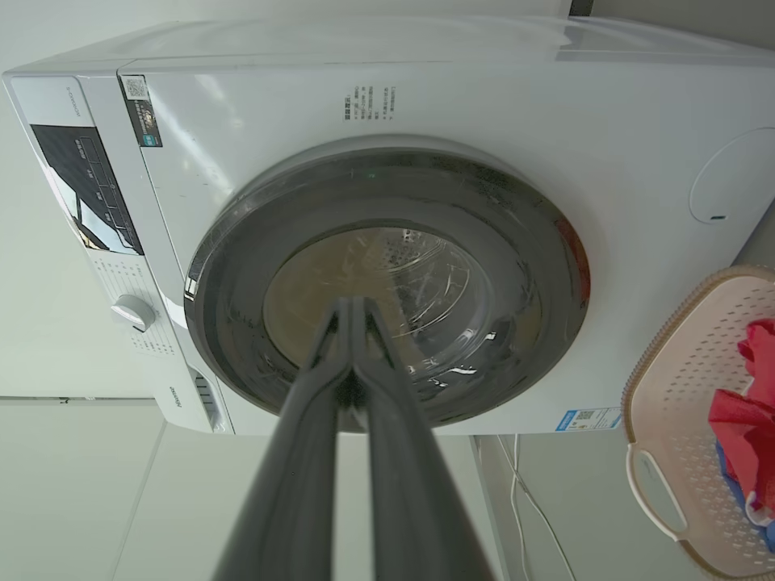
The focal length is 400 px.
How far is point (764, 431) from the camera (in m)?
0.37
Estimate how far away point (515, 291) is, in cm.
46.3
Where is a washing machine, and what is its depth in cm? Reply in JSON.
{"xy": [498, 172], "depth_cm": 35.3}
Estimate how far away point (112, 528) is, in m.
1.19
